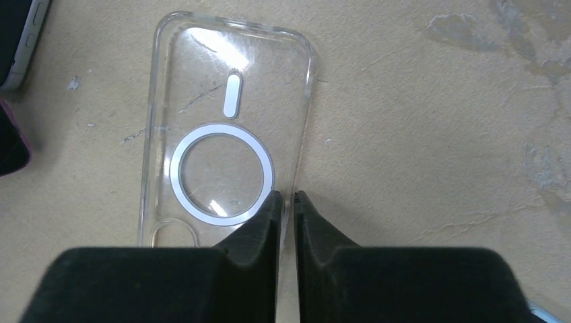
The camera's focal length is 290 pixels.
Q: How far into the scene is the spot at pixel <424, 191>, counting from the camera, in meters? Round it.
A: 0.15
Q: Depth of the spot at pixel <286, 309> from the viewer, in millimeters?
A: 167
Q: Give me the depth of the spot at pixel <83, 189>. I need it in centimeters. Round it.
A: 17
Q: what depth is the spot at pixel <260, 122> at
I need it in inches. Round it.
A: 6
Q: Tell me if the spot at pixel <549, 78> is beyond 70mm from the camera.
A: Yes
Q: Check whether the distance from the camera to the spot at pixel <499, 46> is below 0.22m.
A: Yes
